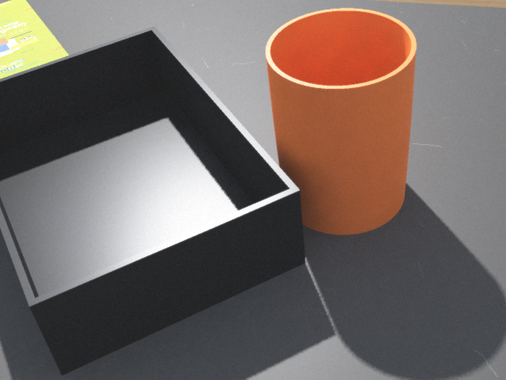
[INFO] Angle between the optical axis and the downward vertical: 48°
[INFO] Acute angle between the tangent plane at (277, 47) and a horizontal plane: 90°
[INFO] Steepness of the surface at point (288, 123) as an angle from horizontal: 89°
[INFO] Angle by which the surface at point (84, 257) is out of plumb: 90°
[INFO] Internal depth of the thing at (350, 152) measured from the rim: 10.6 centimetres
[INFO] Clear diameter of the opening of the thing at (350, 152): 7.9 centimetres
